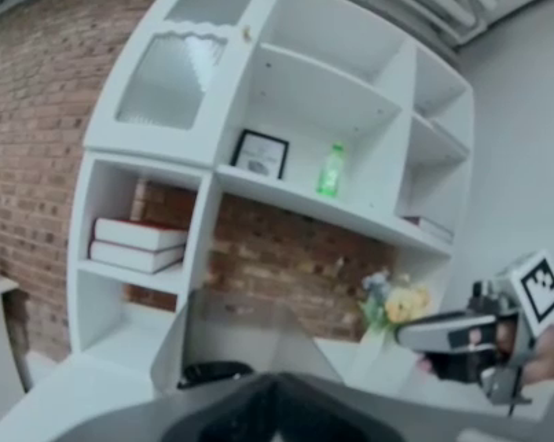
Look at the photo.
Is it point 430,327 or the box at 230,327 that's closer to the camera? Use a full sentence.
Measured from the camera, the closer of point 430,327 and the box at 230,327 is point 430,327.
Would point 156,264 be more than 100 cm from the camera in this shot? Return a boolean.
false
